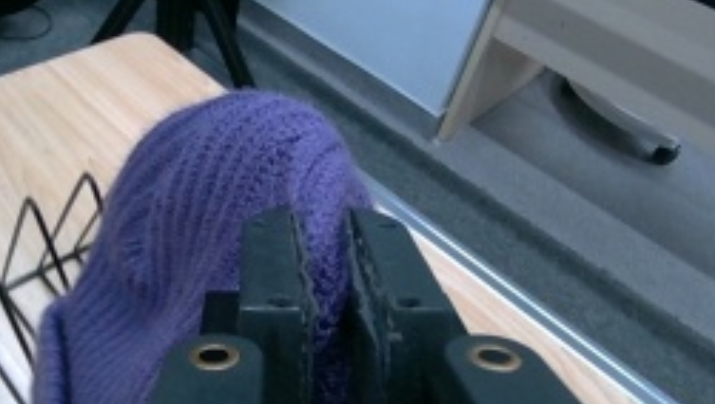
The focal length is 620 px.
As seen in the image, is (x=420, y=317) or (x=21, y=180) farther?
(x=21, y=180)

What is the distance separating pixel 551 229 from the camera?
152.7cm

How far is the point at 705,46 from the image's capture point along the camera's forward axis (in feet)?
4.080

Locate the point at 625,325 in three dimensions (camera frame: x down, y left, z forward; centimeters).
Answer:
(26.1, -55.1, 137.8)

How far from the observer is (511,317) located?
539mm

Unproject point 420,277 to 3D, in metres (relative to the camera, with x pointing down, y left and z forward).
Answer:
(0.011, -0.008, 0.088)

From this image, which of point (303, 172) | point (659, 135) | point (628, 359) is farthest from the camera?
point (659, 135)

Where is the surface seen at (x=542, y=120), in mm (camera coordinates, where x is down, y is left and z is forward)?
(-227, -511, 1845)

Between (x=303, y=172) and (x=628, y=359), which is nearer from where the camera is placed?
(x=303, y=172)

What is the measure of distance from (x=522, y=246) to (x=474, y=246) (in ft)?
0.388

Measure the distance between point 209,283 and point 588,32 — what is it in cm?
136.8

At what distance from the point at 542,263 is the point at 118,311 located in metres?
1.382

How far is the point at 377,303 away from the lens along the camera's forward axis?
0.084 m

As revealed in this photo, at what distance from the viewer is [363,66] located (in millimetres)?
1717

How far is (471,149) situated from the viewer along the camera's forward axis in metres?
1.674

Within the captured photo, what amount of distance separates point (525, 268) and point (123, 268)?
1.345 meters

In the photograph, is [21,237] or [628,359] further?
[628,359]

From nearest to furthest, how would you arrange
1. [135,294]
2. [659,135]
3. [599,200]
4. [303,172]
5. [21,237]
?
[303,172]
[135,294]
[21,237]
[599,200]
[659,135]

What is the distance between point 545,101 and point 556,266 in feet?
2.141

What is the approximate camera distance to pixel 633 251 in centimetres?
153.4

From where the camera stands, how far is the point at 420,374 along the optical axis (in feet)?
0.259

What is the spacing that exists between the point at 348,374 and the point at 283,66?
5.836 feet

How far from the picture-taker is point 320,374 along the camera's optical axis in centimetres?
9.4
